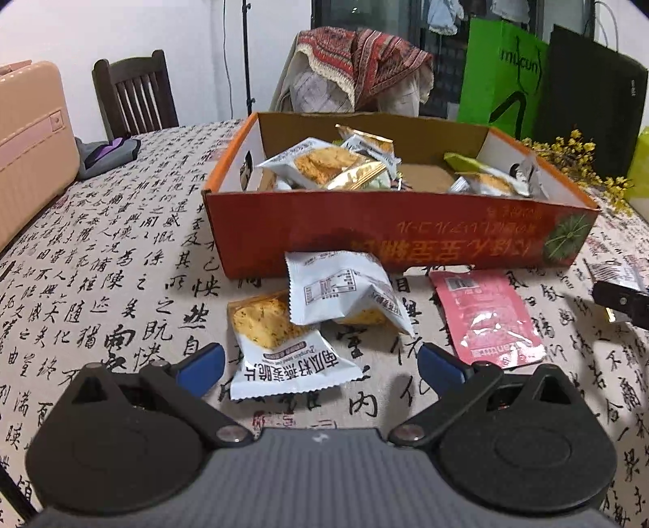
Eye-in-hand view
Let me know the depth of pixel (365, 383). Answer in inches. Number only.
6.1
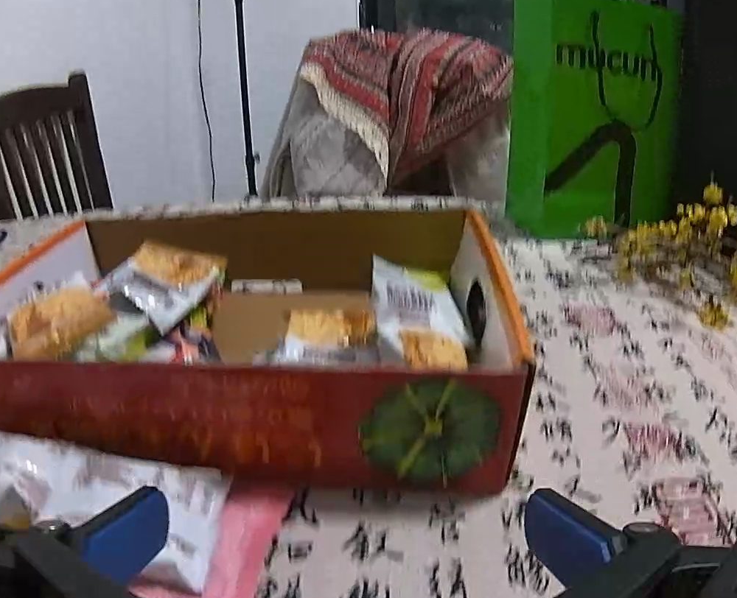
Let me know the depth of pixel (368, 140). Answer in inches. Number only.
43.0
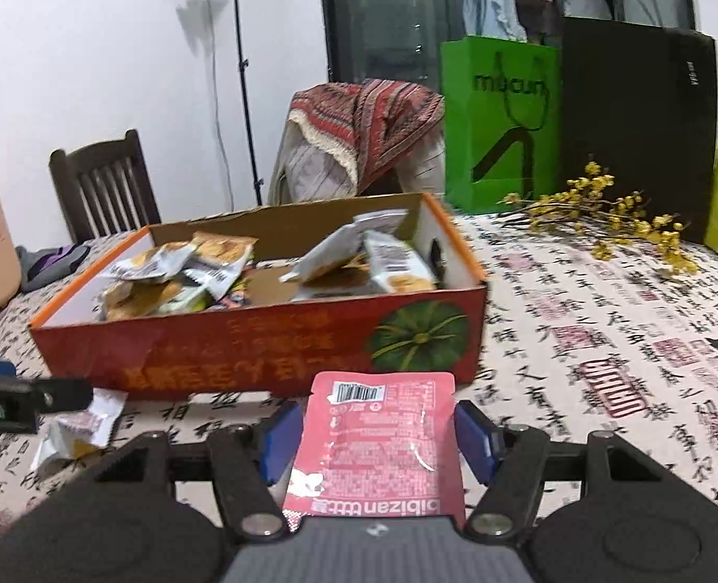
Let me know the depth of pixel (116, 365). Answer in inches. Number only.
9.1
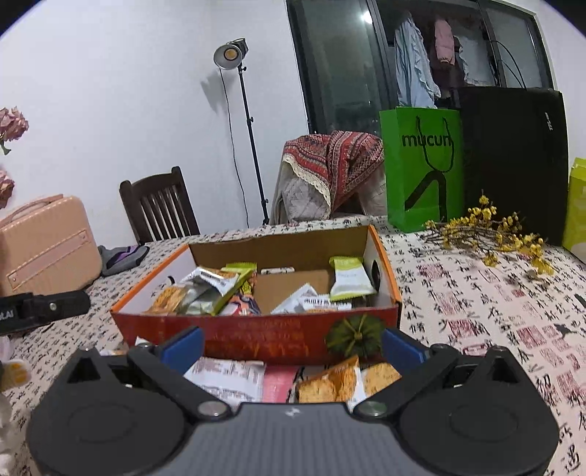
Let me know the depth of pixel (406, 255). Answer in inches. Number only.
18.0
